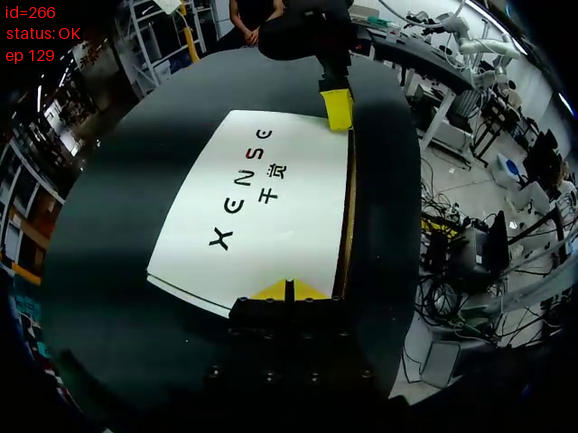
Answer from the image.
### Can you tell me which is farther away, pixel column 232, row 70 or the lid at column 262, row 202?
pixel column 232, row 70

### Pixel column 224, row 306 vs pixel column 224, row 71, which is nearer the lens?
pixel column 224, row 306

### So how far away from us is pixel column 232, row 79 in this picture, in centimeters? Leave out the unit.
32.9

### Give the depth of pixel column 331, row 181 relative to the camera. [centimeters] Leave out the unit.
14.0

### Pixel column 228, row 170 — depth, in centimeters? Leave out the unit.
14.6

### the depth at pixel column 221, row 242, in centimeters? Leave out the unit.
12.0

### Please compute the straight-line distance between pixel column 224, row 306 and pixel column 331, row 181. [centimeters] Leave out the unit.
11.5

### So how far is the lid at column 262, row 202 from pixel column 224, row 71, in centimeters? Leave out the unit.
44.6

